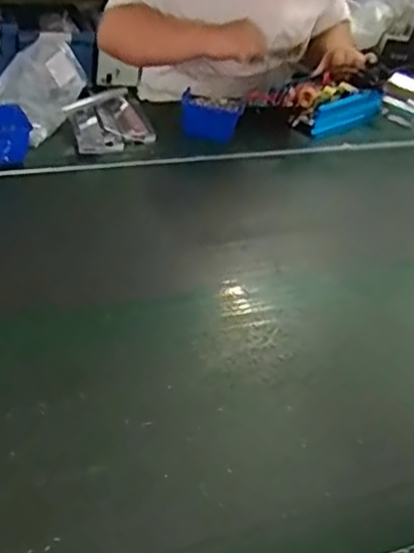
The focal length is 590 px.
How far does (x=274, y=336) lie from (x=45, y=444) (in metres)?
0.35

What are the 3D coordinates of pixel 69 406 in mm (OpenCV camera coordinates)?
(-152, 146, 628)

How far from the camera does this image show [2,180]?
0.93m

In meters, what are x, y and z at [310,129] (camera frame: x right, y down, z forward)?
(0.202, -0.289, 1.390)

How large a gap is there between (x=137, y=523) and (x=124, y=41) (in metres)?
1.15

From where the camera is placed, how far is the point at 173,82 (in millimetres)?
1628

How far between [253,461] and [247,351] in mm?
177

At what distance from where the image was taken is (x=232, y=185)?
125.7cm

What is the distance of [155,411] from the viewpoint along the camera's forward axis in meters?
0.65

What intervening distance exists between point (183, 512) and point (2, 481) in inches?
7.05

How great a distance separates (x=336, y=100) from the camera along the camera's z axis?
1.42 meters

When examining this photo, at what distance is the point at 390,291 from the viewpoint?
37.94 inches

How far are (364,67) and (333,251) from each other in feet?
2.01

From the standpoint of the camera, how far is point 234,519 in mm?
547

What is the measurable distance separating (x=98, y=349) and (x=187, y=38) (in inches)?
34.96

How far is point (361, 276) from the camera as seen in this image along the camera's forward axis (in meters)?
0.99

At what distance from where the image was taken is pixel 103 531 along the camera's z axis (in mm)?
497

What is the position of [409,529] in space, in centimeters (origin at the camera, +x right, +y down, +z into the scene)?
(19.6, 25.0, 58.5)
